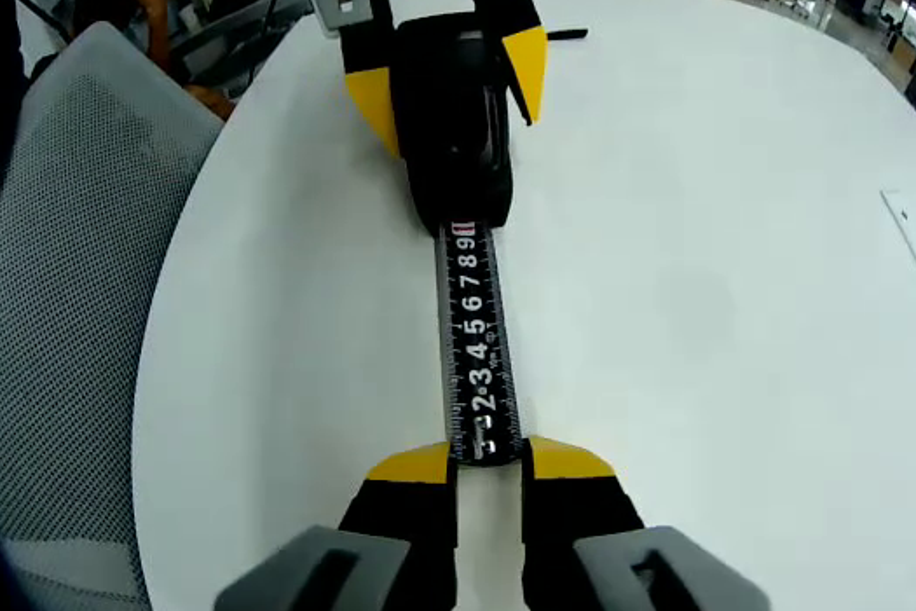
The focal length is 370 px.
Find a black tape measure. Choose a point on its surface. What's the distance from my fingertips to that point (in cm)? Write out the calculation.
Where the fingertips would meet: pixel (504, 437), depth ≈ 12.5 cm
Black tape measure: pixel (485, 439), depth ≈ 11.2 cm
Ahead = object depth - fingertip depth = 11.2 - 12.5 = -1.3 cm
Right of the fingertips ≈ -0.7 cm
Down from the fingertips ≈ -0.6 cm
Distance = √(ahead² + right² + down²) = √((-1.3)² + (-0.7)² + (-0.6)²) = 1.6 cm
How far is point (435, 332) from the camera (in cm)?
14.9
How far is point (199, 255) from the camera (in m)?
0.178
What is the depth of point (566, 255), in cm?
16.4
